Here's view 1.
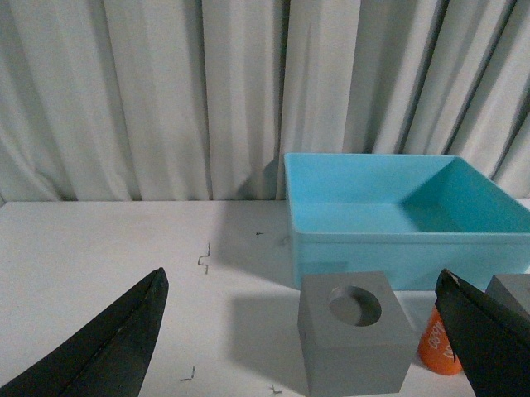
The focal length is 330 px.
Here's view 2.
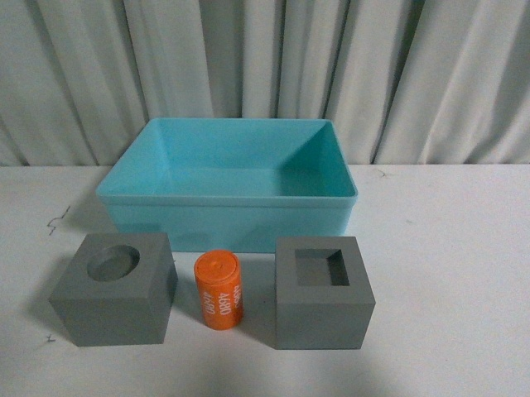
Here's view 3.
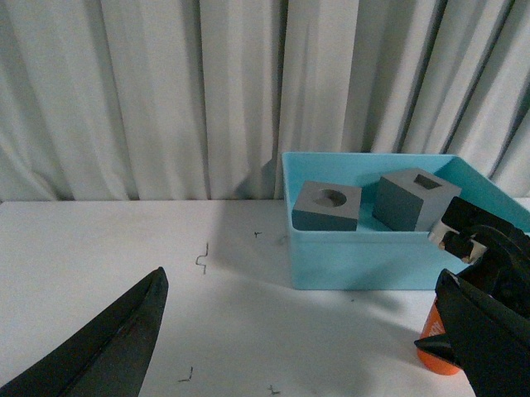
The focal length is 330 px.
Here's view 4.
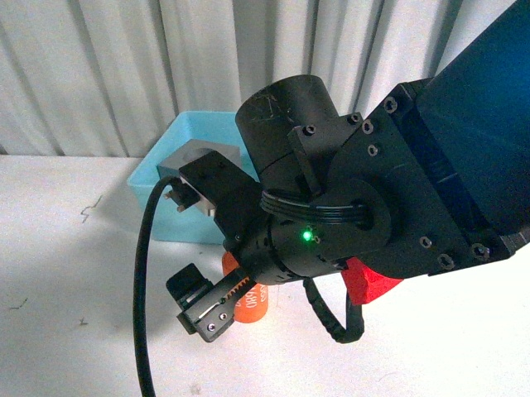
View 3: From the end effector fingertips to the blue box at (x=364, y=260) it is 12.8 inches.
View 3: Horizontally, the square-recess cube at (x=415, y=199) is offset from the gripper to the right.
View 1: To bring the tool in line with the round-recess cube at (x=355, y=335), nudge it right.
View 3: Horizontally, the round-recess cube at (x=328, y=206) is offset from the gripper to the right.
